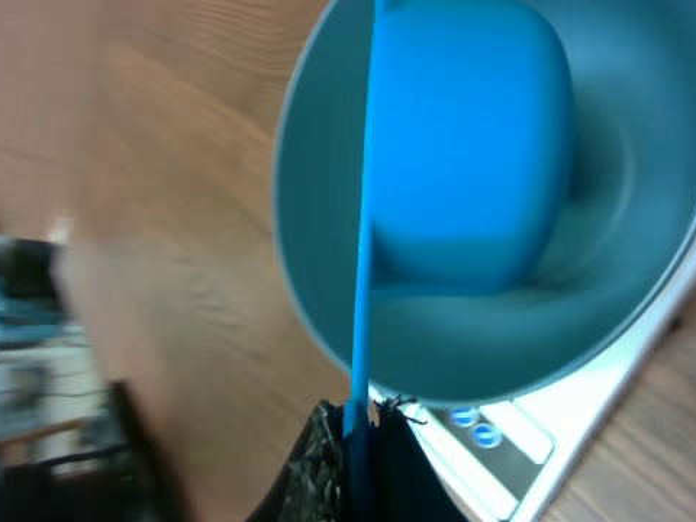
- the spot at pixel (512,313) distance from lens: 18.8 centimeters
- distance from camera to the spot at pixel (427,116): 10.8 centimeters
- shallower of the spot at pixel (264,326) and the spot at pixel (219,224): The spot at pixel (264,326)
